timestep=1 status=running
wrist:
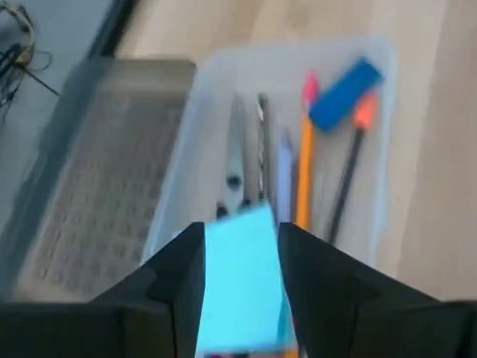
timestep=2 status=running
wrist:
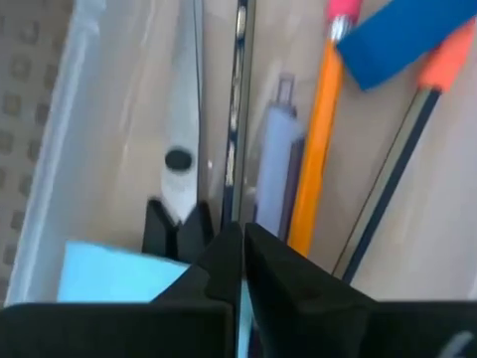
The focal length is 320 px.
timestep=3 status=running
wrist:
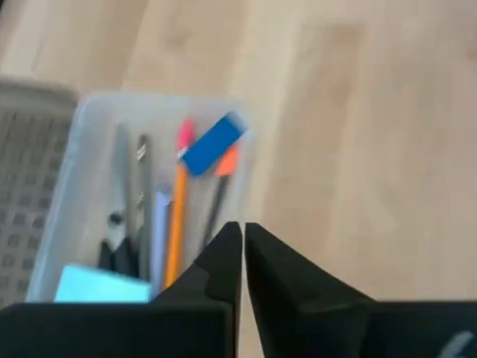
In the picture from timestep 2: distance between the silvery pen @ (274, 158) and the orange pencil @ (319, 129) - 18 millimetres.
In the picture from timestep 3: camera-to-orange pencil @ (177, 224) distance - 229 millimetres.
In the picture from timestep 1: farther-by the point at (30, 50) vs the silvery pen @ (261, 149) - 1922 millimetres.
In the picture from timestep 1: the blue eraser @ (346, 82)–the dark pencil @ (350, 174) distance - 60 millimetres.
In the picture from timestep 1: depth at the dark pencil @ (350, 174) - 209 millimetres.
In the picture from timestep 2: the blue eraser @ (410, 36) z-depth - 101 millimetres.
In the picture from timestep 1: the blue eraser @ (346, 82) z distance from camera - 214 millimetres.
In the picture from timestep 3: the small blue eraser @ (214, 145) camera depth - 233 millimetres.
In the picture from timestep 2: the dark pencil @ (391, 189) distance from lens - 114 millimetres.
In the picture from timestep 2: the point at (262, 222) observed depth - 112 millimetres.
